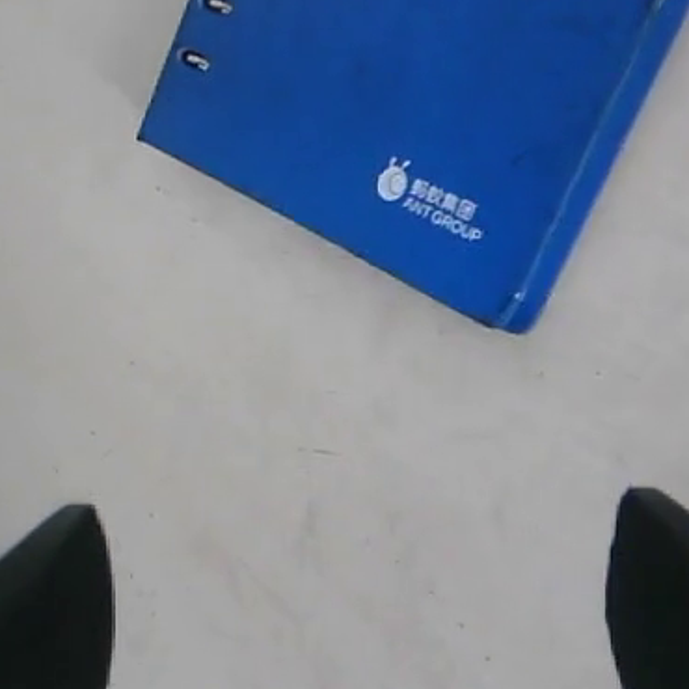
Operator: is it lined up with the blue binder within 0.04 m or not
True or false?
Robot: false
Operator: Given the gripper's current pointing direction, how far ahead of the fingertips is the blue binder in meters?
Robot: 0.144 m
